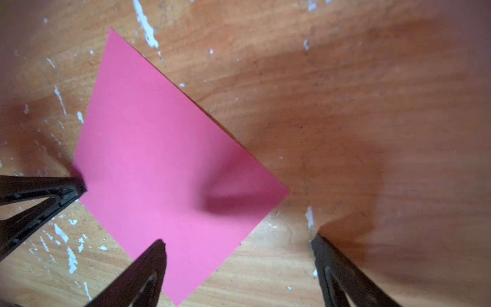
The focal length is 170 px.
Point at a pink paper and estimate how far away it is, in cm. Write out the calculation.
Position in the image: (178, 187)
Edges: (88, 109), (234, 249)
Apparent size = sqrt((234 - 88)^2 + (249 - 109)^2) = 202 px
Physical size: about 14.6 cm
Depth = focal length * physical size / apparent size = 170 * 14.6 / 202 = 12.3 cm
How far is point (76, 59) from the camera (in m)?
0.12
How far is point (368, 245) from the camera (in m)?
0.09
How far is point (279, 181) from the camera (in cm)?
9.6
